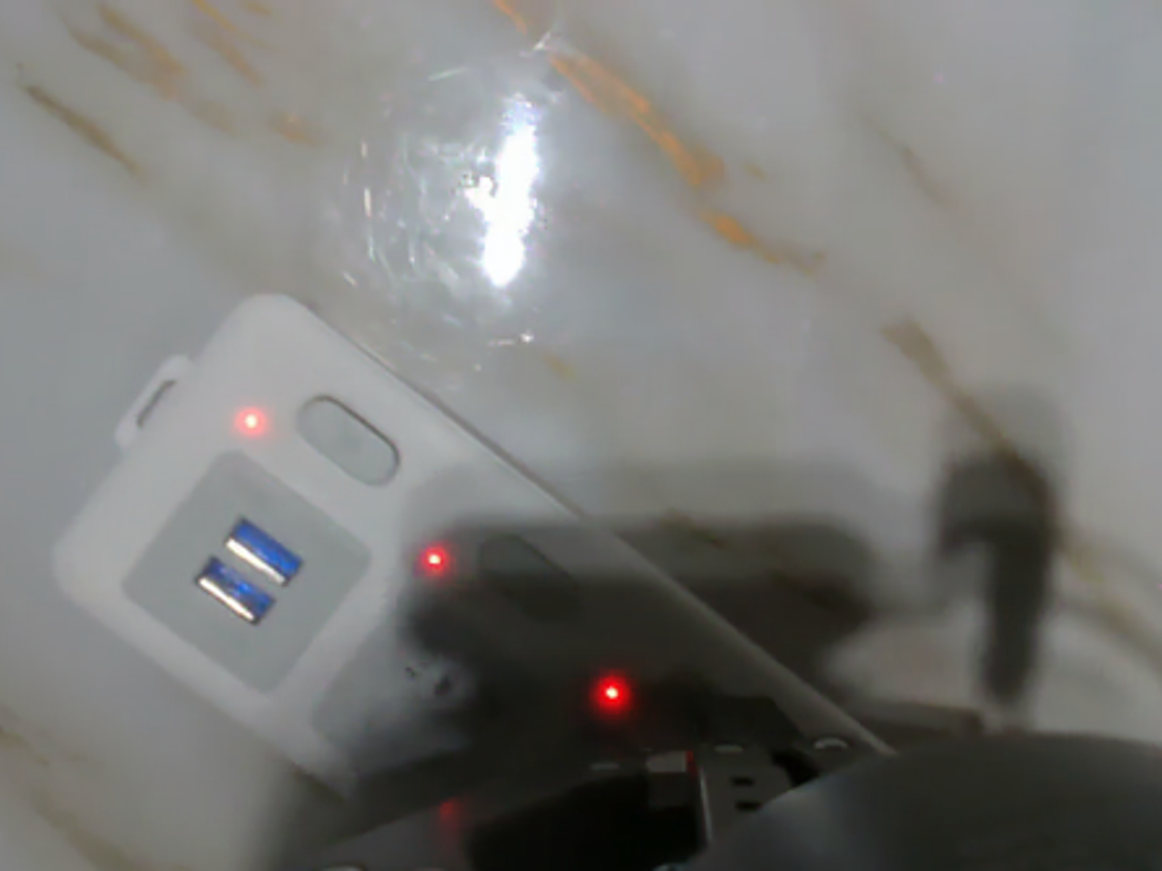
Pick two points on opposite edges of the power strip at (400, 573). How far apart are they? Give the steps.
Real size ≈ 6.9 cm
Edge pixels: (274, 744), (492, 451)
Size in the image = √((492 − 274)² + (744 − 451)²) = 365 px
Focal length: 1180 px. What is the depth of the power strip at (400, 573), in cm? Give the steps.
Distance = focal length × real size / size in the image = 1180 × 6.9 / 365 = 22.3 cm
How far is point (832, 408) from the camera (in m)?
0.253
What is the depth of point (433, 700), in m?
0.223
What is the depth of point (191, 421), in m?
0.217
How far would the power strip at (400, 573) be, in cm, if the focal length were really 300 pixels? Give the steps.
Distance = focal length × real size / size in the image = 300 × 6.9 / 365 = 5.7 cm
